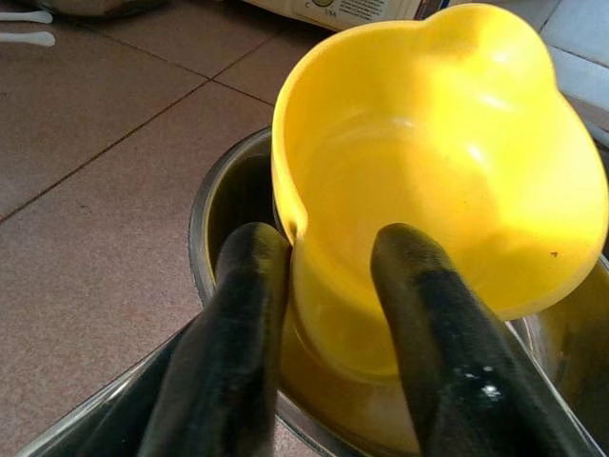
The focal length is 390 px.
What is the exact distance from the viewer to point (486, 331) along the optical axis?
0.061m

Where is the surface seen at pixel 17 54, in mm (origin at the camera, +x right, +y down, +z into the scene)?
(-162, -96, 212)

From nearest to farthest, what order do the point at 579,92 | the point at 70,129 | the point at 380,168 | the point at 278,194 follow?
the point at 278,194 → the point at 380,168 → the point at 70,129 → the point at 579,92

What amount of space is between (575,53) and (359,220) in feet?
1.322

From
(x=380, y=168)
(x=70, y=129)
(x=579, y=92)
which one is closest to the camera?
(x=380, y=168)

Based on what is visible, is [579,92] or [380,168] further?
[579,92]

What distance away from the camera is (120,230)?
0.502ft

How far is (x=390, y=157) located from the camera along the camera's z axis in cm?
16.5

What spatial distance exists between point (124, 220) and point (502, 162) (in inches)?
6.27

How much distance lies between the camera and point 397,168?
16.4 cm

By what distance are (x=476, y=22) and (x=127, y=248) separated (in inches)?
6.37

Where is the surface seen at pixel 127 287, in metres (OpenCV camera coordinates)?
(-0.065, 0.022, 0.137)

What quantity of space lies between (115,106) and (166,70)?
0.166 ft

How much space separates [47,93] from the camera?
197 mm

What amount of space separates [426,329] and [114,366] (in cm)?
10.0

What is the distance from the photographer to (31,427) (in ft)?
0.339

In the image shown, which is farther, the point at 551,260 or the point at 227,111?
the point at 227,111

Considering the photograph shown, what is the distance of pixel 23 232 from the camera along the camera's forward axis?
0.142 meters

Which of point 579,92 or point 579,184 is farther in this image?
point 579,92

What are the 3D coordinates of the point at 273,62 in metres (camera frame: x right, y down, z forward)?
(-0.025, -0.124, 0.285)

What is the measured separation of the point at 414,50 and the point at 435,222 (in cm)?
7.0

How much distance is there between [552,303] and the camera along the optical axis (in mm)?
117

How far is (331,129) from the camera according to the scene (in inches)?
6.14
